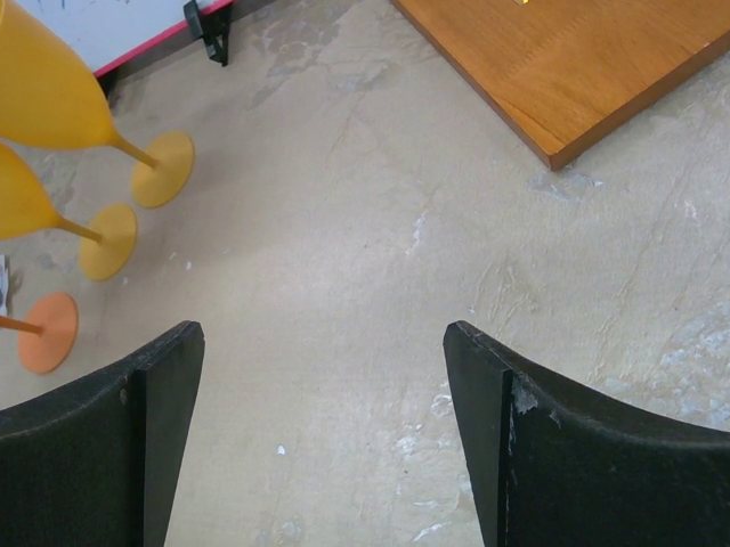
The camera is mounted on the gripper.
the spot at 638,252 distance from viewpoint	26 centimeters
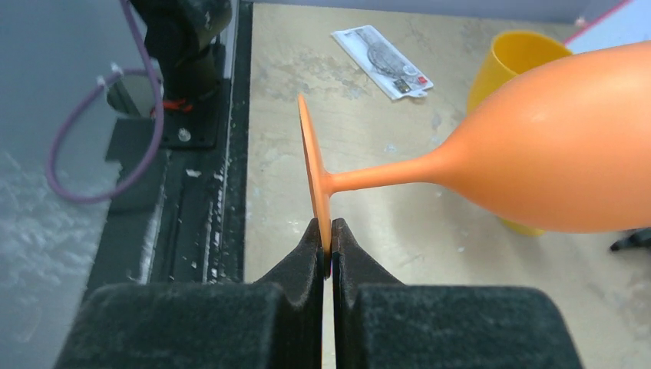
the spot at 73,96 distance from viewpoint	40 centimeters
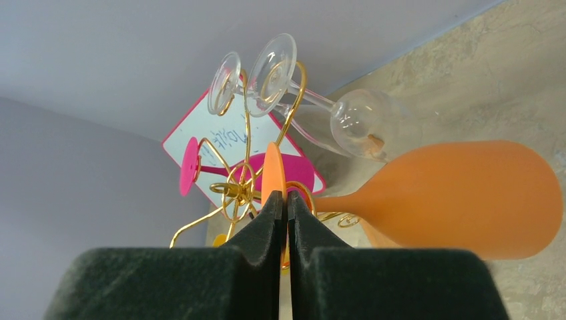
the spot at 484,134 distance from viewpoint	41 centimeters
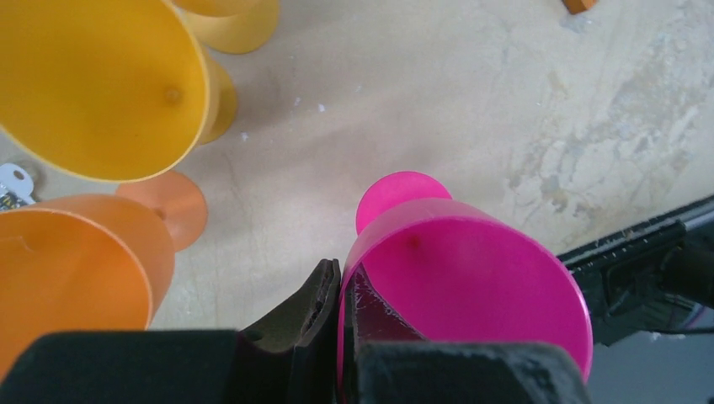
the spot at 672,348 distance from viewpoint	50 centimeters
